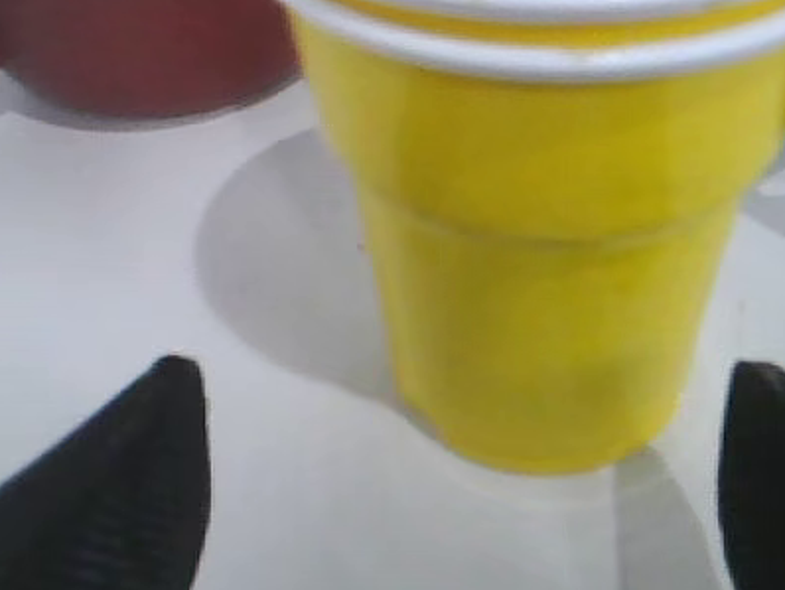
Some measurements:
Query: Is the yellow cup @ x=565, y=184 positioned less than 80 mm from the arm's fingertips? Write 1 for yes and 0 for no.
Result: 1
